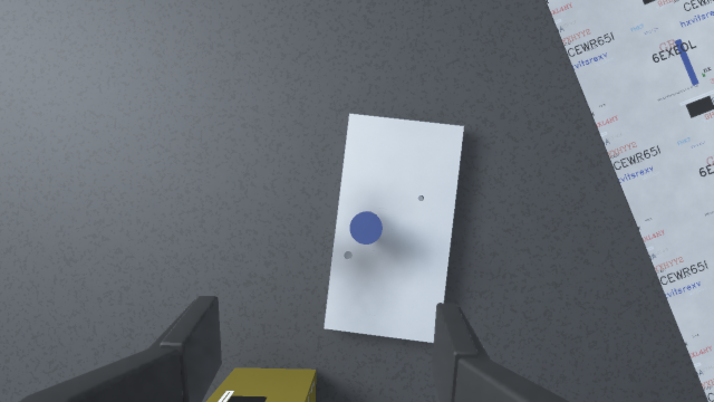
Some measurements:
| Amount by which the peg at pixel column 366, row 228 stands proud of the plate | 4.0 centimetres |
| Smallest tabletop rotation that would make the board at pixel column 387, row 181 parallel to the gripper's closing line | 85 deg |
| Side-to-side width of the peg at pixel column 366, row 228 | 2.0 centimetres |
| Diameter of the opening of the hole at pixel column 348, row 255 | 0.6 centimetres |
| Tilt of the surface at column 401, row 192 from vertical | 90 deg |
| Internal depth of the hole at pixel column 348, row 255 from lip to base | 0.3 centimetres |
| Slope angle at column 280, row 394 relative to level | 90 deg |
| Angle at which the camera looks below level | 88 deg |
